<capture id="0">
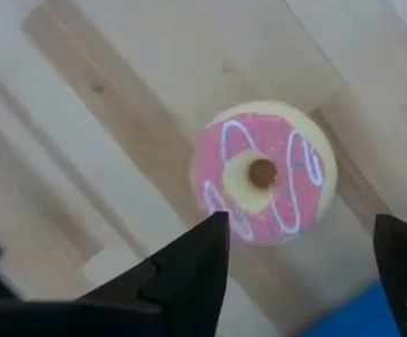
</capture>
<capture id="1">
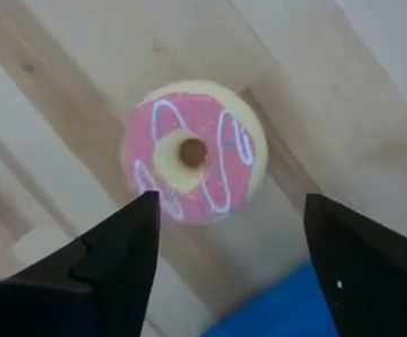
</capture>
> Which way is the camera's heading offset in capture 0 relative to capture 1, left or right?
left
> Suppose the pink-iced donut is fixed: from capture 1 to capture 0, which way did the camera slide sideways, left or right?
left
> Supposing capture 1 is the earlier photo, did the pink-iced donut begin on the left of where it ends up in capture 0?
yes
